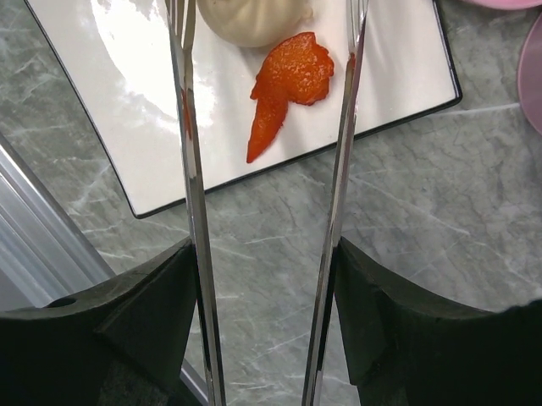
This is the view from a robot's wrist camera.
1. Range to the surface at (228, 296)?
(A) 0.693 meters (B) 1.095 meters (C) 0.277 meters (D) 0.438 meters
(C) 0.277 meters
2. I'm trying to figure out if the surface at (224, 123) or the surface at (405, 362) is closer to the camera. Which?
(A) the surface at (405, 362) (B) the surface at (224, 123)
(A) the surface at (405, 362)
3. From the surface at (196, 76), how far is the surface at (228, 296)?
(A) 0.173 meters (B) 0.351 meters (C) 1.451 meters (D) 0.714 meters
(A) 0.173 meters
